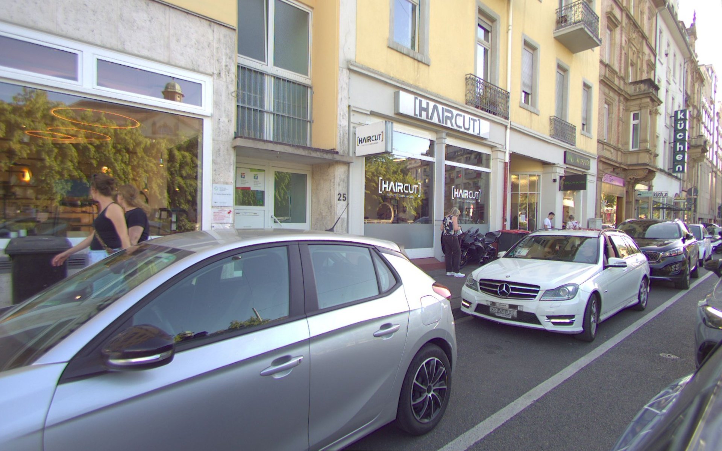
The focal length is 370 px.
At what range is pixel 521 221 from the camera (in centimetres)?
1546

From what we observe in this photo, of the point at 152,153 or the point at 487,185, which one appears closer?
the point at 152,153

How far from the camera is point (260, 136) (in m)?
6.37

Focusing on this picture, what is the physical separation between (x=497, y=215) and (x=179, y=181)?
9.32m

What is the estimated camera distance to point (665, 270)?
8.57m

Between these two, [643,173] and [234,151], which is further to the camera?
[643,173]

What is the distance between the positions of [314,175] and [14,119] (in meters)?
10.0

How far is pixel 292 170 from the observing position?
26.2 ft

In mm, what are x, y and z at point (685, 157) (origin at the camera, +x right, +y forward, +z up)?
(25340, 28745, 4749)

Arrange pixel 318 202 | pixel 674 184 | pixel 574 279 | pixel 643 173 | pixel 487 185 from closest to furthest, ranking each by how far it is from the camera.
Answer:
pixel 574 279
pixel 318 202
pixel 487 185
pixel 643 173
pixel 674 184

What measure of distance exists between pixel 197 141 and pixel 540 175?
45.7ft

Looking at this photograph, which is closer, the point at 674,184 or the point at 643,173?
the point at 643,173

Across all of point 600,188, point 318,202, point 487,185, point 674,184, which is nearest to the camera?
point 318,202

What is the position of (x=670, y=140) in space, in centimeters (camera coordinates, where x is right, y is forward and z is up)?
(2442, 2901, 602)

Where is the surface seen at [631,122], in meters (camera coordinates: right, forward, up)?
(15.57, 21.13, 5.39)

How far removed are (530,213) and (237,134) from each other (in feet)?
48.4

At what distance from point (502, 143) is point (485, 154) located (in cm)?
69

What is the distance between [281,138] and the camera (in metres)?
7.79

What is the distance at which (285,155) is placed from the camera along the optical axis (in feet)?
23.8

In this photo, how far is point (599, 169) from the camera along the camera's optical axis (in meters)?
18.2

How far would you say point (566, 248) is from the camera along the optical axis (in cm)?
752

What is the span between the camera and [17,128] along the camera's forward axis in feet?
38.7

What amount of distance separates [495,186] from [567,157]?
5.68 metres
